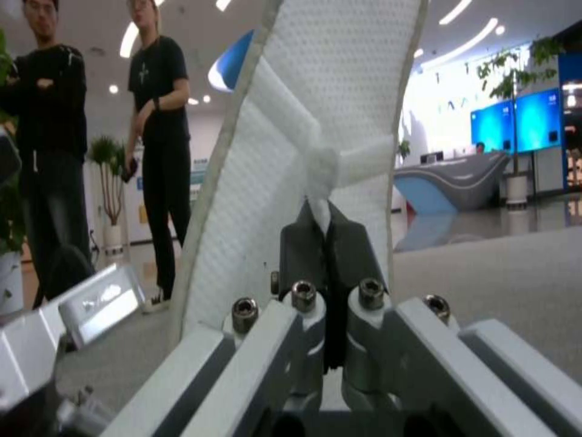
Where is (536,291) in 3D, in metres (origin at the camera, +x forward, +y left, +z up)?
(1.514, -1.279, -0.288)

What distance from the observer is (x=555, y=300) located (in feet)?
4.55

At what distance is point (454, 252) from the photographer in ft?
8.56

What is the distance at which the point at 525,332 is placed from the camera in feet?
3.72

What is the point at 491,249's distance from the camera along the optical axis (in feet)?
8.44

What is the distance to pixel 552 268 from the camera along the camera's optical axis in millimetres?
1836

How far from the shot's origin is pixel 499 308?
1.39 m

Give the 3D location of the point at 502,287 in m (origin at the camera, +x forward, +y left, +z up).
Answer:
(1.640, -1.193, -0.296)

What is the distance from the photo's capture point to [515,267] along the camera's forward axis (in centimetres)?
197.4

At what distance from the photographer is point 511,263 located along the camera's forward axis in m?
2.08

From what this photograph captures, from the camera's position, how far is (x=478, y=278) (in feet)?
6.11
